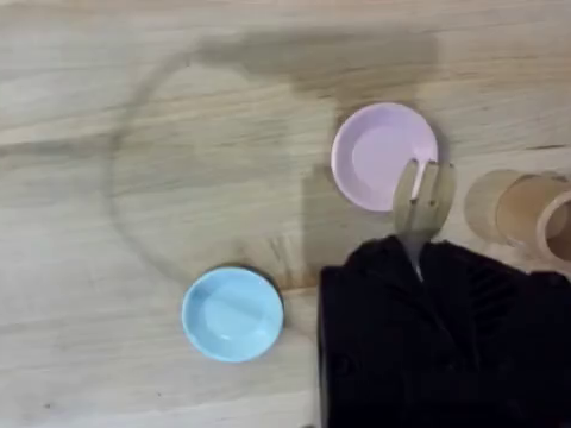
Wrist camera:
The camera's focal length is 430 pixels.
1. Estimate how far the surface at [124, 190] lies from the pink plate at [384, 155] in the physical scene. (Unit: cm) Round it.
20
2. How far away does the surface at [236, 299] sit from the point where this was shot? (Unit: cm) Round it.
35
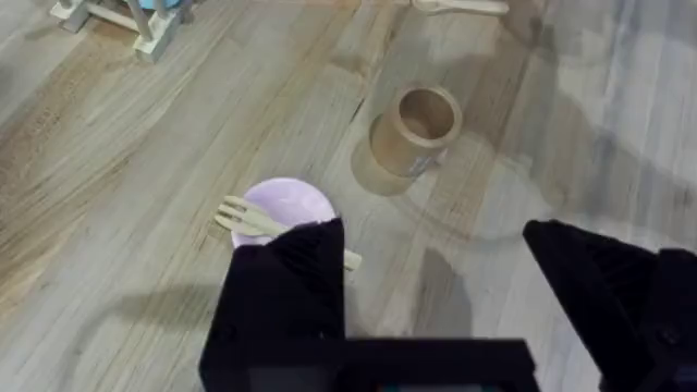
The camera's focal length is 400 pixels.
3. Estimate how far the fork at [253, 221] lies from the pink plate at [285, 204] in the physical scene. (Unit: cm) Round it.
3
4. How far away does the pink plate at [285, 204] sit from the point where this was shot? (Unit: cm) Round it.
31
